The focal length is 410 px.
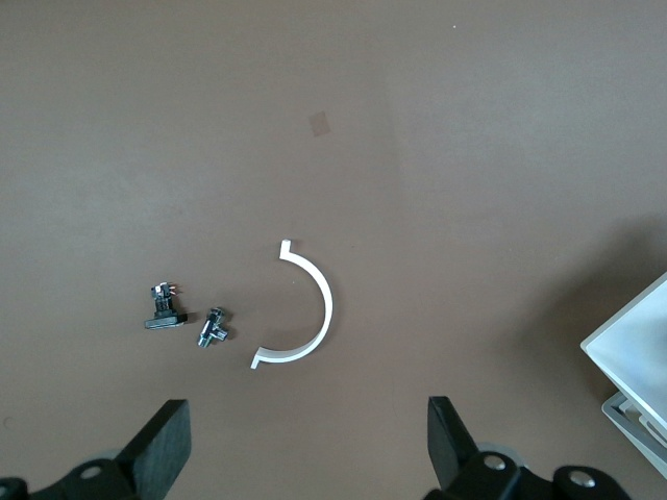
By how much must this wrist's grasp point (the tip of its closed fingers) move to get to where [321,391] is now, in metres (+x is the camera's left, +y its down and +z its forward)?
(0.013, 0.142, 0.439)

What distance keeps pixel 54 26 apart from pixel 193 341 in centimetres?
48.5

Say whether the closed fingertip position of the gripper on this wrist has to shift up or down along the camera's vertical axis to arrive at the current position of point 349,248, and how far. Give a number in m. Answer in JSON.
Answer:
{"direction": "up", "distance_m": 0.071}

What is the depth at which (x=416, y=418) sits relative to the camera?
599mm

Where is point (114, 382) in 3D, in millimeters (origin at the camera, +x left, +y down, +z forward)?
(349, 201, 628)

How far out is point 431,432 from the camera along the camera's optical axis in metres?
0.15

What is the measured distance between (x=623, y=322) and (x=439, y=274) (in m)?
0.22

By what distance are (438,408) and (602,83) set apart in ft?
1.84

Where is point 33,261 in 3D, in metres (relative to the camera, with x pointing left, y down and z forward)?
(0.462, 0.011, 0.610)

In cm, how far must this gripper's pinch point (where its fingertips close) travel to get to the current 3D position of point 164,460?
5.8

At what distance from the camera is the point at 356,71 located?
21.22 inches

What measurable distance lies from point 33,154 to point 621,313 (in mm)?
791

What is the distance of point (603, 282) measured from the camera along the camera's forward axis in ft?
1.81

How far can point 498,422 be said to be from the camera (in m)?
0.59

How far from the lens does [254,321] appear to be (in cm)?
59.7

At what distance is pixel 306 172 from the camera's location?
1.844 feet

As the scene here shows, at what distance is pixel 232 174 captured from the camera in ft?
1.87

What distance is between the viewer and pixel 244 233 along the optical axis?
580 millimetres

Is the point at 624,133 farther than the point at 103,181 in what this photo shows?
No

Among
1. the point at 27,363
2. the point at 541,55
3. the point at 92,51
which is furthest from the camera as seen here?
the point at 27,363

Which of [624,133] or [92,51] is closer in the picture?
[624,133]

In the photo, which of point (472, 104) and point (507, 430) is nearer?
point (472, 104)

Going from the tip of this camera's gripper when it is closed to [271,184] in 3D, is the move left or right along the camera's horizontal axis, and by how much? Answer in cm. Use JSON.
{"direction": "left", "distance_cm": 8.1}

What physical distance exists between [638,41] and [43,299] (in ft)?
2.98

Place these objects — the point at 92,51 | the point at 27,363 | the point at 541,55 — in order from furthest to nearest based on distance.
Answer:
the point at 27,363, the point at 92,51, the point at 541,55

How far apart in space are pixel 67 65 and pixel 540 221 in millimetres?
695

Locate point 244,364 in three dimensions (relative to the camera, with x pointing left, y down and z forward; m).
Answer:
(0.139, 0.165, 0.607)
